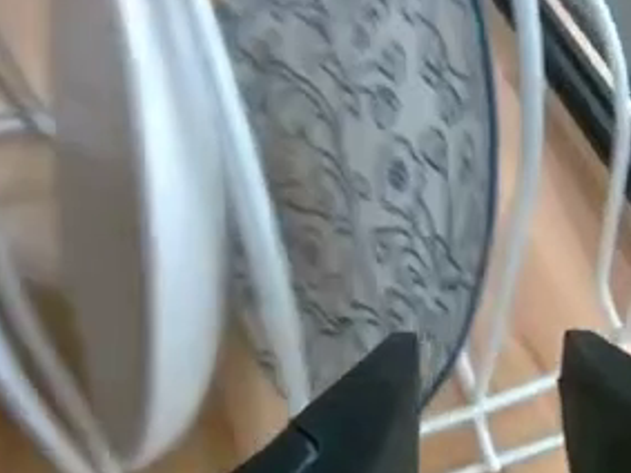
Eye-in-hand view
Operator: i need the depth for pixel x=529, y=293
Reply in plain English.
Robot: Around 34.8 centimetres.
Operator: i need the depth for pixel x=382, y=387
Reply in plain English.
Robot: Around 8.4 centimetres.
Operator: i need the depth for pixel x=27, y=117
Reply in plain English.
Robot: Around 41.1 centimetres.
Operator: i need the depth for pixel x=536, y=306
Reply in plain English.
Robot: Around 34.4 centimetres.
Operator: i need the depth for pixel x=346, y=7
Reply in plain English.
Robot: Around 26.6 centimetres.
